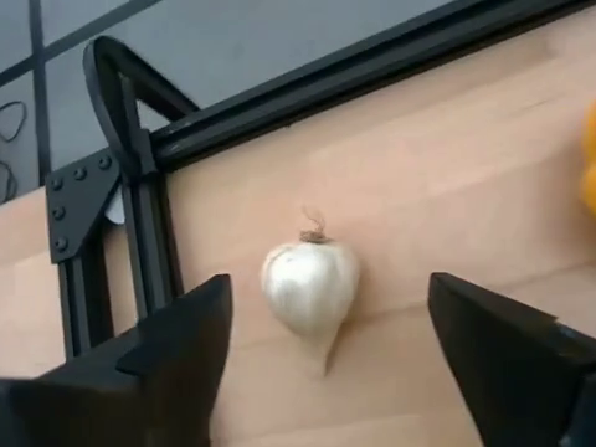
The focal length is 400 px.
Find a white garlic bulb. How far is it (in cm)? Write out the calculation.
Position in the image: (309, 284)
Edge pixels: (278, 319), (359, 266)
Size in the image = √((359 − 278)² + (319 − 266)²) = 97 px
Real size ≈ 4.4 cm
Depth = focal length × real size ÷ size in the image = 400 × 4.4 ÷ 97 = 18.1 cm
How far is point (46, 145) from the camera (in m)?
1.521
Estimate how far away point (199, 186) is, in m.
0.243
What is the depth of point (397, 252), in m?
0.198
